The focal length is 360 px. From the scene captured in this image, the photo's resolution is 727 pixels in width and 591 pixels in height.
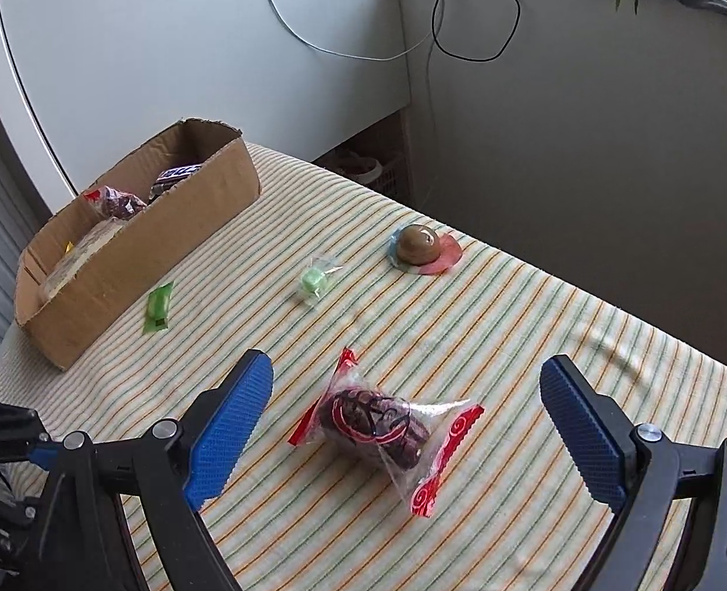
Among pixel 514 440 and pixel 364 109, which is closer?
pixel 514 440

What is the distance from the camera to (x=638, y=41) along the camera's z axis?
0.881 ft

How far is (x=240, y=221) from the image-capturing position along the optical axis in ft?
0.976

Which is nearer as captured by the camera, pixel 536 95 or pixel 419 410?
pixel 419 410

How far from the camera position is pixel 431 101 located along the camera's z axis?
61.1cm

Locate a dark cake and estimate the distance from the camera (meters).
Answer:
(383, 423), 0.137 meters

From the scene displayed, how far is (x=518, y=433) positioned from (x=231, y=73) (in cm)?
51.7

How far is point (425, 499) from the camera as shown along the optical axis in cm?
13.2

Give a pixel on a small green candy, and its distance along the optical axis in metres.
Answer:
[315, 282], 0.222 metres

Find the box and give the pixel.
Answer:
[167, 245]

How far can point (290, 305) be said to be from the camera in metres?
0.228

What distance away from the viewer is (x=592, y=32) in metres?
0.310

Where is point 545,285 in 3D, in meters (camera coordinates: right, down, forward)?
(0.109, -0.004, 0.196)

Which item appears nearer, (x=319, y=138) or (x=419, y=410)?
(x=419, y=410)

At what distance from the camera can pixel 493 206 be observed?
2.220ft

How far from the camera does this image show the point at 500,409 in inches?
6.34

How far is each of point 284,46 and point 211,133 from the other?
230mm

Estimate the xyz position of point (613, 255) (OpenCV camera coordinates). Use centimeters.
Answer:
(44.4, -6.2, 52.4)

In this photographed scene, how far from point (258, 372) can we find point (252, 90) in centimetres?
47.7

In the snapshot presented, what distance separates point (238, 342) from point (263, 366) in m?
0.115

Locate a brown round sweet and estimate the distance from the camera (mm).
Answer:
(422, 245), 220 mm
